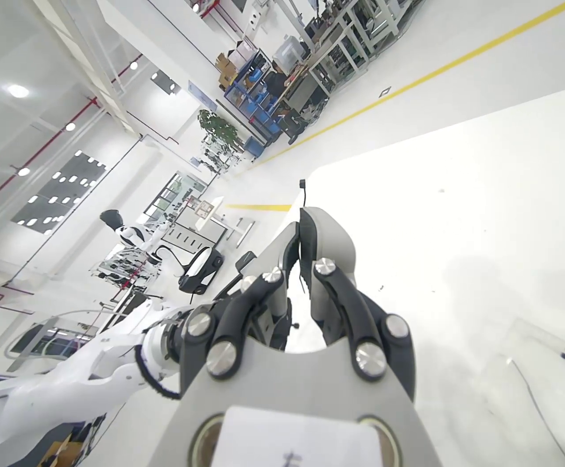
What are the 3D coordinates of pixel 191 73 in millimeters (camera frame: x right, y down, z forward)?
(-1923, -3422, 4139)

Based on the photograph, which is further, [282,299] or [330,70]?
[330,70]

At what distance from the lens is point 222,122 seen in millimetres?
5043

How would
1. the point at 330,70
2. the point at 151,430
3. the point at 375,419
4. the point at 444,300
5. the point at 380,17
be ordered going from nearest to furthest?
the point at 375,419, the point at 444,300, the point at 151,430, the point at 380,17, the point at 330,70

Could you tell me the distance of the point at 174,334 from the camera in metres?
0.27

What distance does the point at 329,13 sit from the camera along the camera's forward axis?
2.98 meters

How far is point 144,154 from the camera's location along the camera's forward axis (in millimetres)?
6148

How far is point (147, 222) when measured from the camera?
6.04m

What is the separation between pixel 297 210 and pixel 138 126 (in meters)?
7.43

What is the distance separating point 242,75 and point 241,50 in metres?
0.56

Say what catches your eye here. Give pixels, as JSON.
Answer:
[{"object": "zip tie", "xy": [303, 183]}]

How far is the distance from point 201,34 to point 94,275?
596.7cm

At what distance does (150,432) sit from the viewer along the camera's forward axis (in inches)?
82.04

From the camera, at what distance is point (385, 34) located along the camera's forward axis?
2641mm

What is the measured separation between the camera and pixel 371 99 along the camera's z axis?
87.97 inches

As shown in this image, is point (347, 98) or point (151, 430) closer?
point (151, 430)

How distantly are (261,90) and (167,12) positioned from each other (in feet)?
7.06

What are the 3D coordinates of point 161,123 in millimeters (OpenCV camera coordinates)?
(-3638, -3385, 6130)
